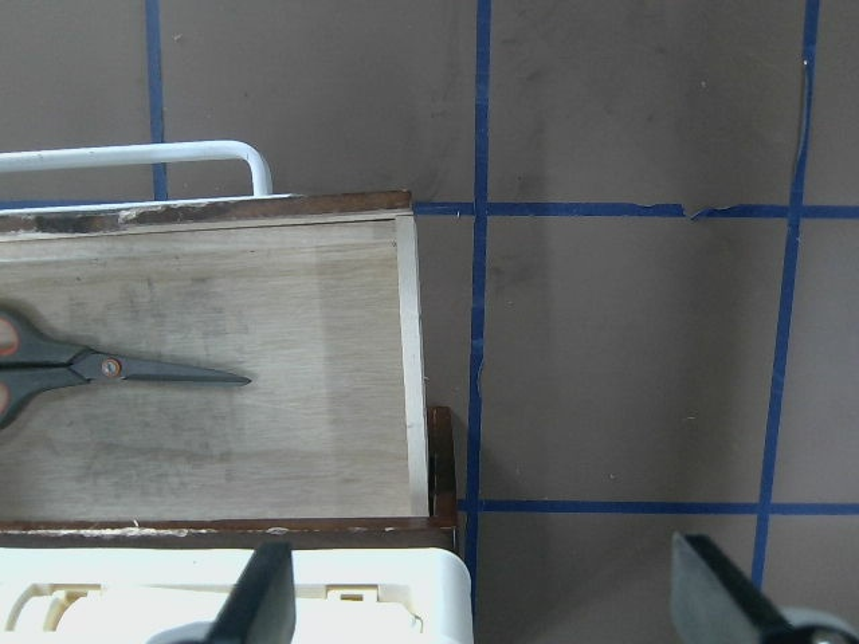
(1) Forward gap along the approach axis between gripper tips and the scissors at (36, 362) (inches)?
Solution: 7.8
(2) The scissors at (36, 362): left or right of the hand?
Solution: left
